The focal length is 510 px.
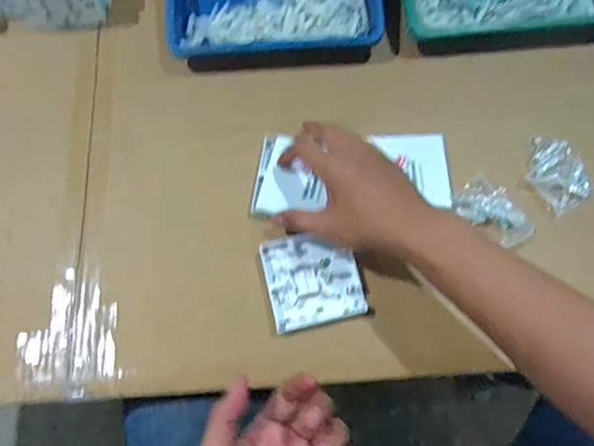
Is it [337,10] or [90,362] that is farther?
[337,10]

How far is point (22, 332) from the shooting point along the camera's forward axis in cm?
49.7

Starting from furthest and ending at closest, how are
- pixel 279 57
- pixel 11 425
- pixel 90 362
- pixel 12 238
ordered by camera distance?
pixel 11 425 → pixel 279 57 → pixel 12 238 → pixel 90 362

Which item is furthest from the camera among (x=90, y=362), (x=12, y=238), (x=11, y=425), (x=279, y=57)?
(x=11, y=425)

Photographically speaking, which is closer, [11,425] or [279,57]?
[279,57]

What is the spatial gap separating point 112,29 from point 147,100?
0.119 m

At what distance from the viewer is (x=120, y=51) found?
0.605 meters

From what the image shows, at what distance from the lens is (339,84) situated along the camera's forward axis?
57.6 cm

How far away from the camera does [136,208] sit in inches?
20.86

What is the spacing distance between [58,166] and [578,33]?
23.46 inches

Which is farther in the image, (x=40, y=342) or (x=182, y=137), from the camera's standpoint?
(x=182, y=137)

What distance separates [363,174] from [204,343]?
0.220 meters

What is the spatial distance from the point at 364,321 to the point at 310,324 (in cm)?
5.0

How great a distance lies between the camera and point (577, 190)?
0.511 metres

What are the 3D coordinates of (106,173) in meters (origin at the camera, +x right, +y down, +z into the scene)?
(-0.202, -0.052, 0.545)

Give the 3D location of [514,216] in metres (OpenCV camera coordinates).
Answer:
(0.210, -0.006, 0.496)

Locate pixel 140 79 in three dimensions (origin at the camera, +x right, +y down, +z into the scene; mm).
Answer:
(-178, -162, 584)

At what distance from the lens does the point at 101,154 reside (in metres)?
0.553

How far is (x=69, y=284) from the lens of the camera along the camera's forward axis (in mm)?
514

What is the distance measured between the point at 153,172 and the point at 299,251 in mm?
177

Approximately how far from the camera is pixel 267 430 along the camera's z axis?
0.390 metres

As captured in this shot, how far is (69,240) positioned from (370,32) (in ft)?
1.287

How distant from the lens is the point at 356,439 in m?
1.079
